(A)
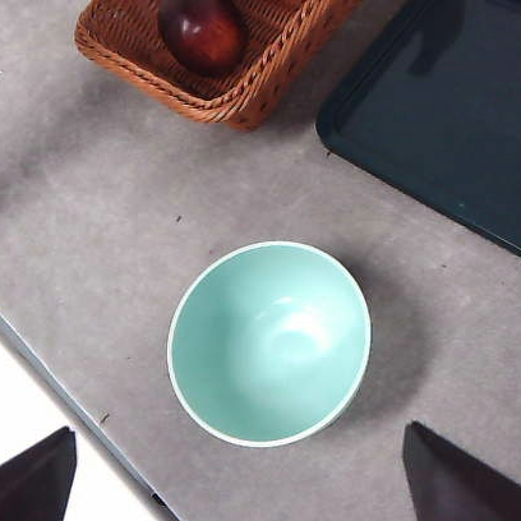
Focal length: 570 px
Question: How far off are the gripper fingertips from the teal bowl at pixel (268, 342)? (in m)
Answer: Roughly 0.252 meters.

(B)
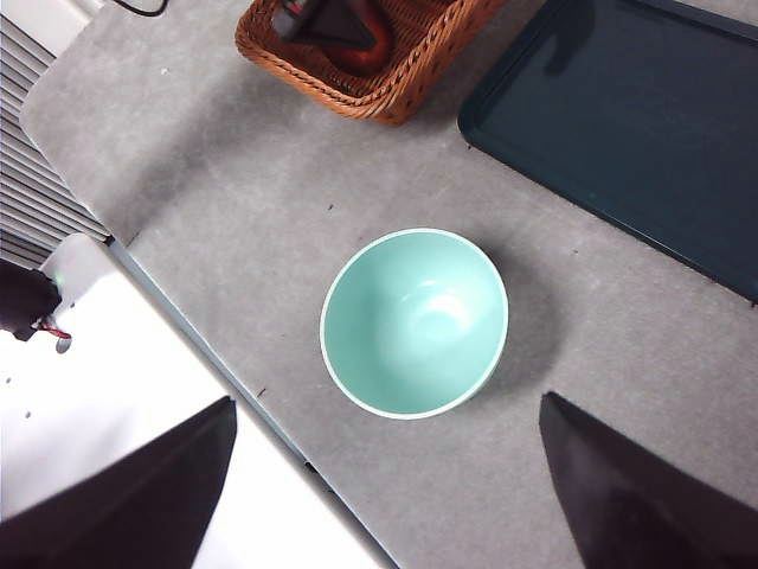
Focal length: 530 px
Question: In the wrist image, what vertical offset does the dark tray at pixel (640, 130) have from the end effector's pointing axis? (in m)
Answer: Up by 0.037 meters.

